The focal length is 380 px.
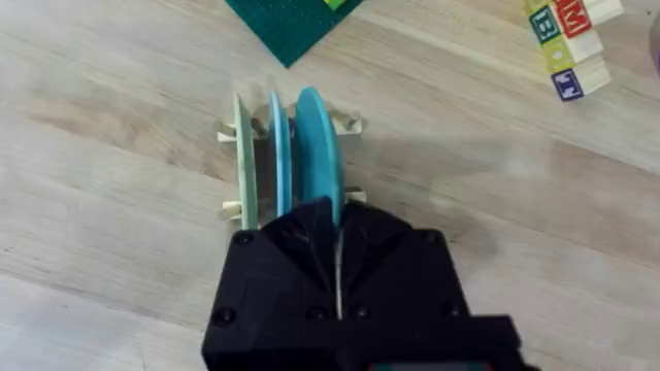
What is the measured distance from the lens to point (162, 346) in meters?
0.341

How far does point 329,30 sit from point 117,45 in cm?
18.8

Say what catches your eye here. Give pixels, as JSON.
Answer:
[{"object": "turquoise plate", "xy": [314, 139]}]

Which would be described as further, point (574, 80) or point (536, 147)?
point (536, 147)

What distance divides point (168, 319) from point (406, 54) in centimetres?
32.8

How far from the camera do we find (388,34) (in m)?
0.350

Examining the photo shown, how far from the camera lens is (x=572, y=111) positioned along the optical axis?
0.367 metres

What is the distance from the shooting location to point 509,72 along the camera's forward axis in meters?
0.361

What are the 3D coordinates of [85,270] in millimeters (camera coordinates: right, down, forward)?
(-221, 80, 334)

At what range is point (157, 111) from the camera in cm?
33.5

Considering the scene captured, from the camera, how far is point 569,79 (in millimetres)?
345

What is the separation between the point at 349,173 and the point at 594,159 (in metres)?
0.243

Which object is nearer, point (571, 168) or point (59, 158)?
point (59, 158)

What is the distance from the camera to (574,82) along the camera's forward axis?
13.44 inches

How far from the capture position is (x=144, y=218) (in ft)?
1.106

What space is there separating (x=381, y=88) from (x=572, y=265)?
0.257m

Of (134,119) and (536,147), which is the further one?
(536,147)

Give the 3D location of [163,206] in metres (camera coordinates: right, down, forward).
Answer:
(-0.153, 0.024, 0.338)
